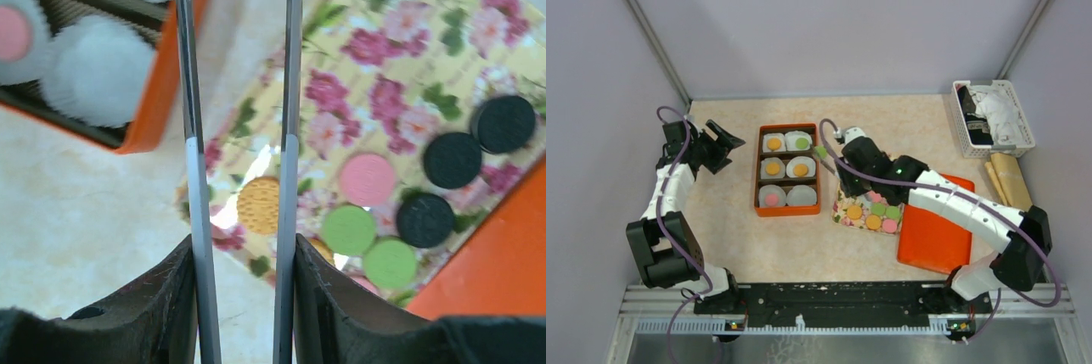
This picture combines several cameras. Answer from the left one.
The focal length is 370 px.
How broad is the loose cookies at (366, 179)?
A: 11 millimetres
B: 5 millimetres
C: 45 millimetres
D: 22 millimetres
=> C
